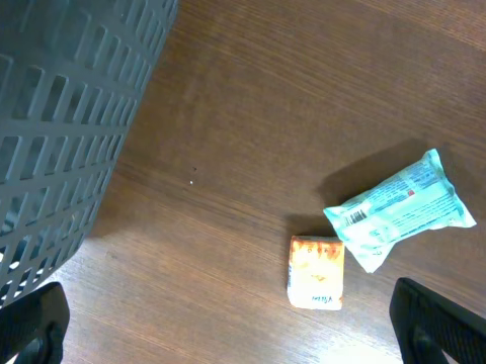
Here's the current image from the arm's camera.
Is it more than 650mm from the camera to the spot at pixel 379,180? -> no
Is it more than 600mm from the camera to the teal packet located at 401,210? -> no
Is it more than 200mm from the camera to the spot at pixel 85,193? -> yes
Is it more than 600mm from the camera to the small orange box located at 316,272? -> no
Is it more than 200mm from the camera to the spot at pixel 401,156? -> yes
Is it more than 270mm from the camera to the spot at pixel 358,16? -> yes
